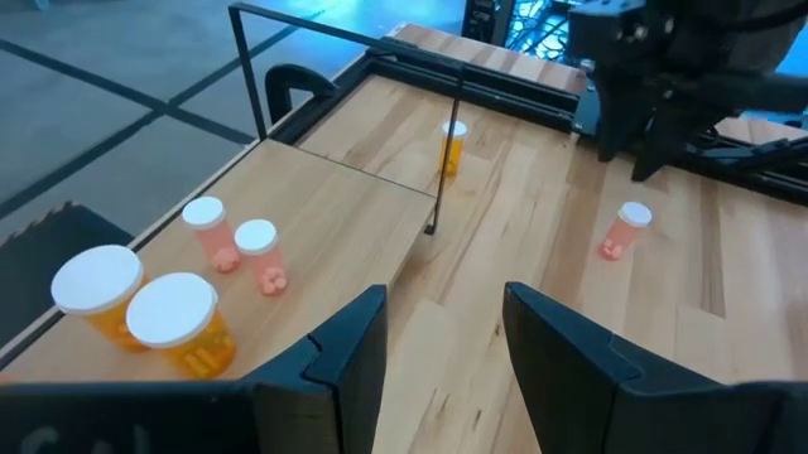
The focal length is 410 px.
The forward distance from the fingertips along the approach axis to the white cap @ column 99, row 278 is 5 in.
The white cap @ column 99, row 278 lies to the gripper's left.
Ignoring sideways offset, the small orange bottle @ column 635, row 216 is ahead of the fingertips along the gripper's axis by 10 in.
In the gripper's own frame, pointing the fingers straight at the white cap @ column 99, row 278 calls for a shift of 8 in to the left and 2 in down.
